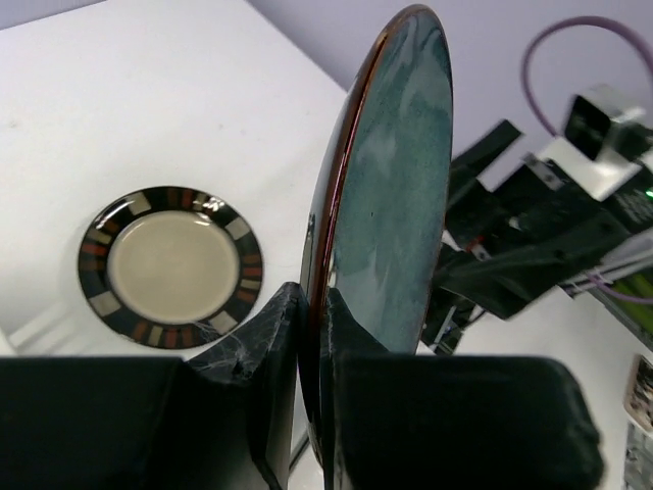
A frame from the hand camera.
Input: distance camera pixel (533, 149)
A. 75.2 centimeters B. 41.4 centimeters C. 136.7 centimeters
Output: A.
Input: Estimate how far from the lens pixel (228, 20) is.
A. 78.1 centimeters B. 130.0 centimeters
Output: A.
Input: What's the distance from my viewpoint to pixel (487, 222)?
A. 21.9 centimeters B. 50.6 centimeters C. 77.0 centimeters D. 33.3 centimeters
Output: D.
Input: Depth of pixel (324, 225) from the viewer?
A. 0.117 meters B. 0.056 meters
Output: A.
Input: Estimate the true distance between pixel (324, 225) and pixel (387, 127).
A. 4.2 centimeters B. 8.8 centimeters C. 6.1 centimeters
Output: B.
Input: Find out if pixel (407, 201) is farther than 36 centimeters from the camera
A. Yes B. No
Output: B.
